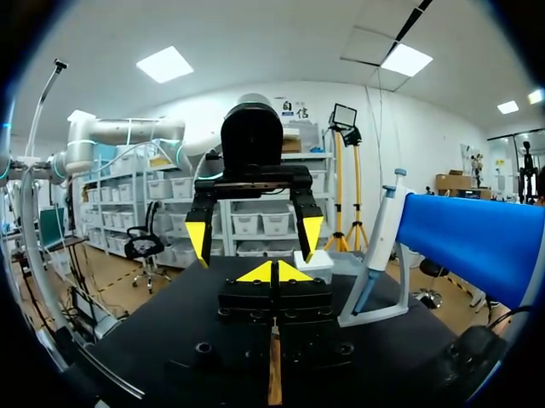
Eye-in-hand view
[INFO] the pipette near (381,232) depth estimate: 21 centimetres
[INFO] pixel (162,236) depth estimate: 213 centimetres
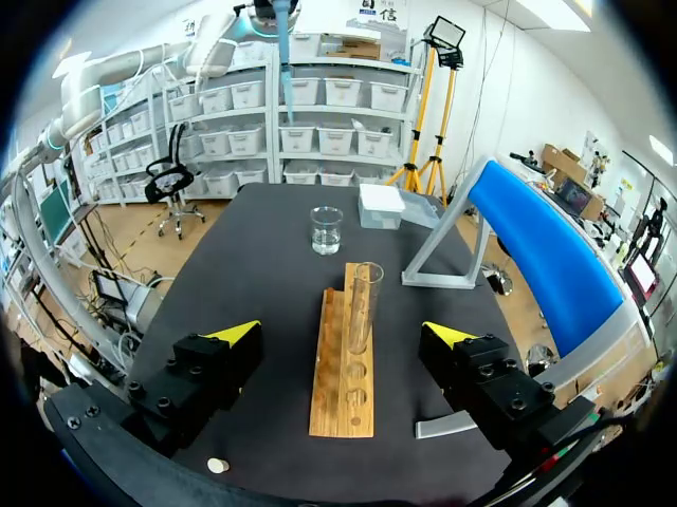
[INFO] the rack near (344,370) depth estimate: 21 centimetres
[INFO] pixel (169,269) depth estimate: 133 centimetres
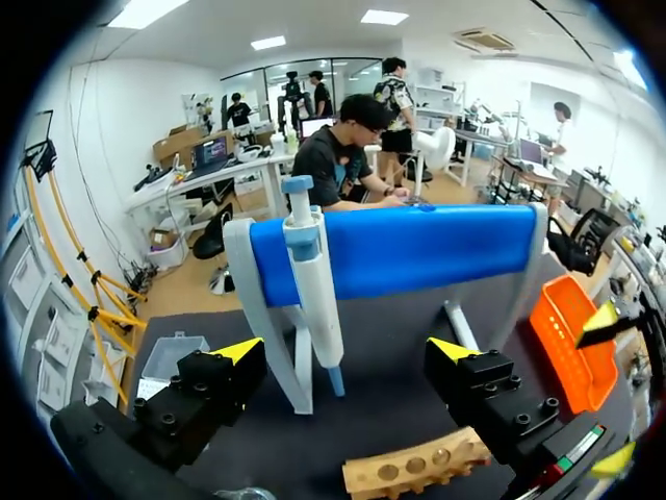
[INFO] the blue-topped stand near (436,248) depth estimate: 16 centimetres
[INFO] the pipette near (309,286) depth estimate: 13 centimetres
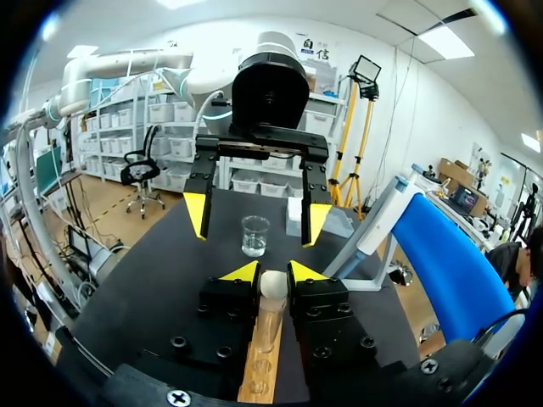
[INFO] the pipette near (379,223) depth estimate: 21 centimetres
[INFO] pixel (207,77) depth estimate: 24 centimetres
